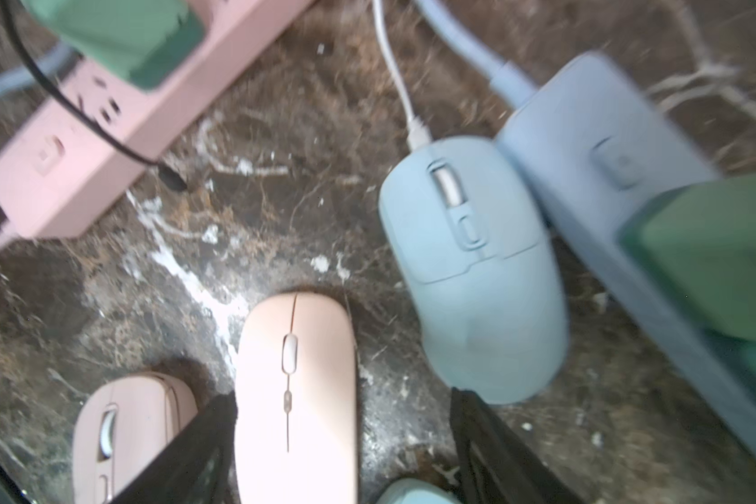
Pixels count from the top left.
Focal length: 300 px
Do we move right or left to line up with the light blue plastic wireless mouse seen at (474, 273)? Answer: right
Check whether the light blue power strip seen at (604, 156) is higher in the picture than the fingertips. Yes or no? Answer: yes
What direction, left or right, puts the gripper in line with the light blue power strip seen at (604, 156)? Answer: right
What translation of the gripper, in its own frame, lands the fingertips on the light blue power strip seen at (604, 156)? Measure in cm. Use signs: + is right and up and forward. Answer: (9.6, 6.3, 5.1)
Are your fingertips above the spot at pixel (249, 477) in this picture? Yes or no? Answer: yes
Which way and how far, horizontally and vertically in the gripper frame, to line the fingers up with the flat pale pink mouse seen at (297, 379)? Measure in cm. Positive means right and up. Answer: (-2.1, -2.4)
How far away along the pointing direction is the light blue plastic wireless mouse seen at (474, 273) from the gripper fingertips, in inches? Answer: 1.2
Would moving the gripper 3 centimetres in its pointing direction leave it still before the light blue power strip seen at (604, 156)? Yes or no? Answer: yes
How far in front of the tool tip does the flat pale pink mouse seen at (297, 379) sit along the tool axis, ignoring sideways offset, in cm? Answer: 3.0
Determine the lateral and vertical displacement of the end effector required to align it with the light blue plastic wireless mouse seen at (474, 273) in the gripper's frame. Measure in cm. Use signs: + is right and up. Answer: (4.7, 2.7)
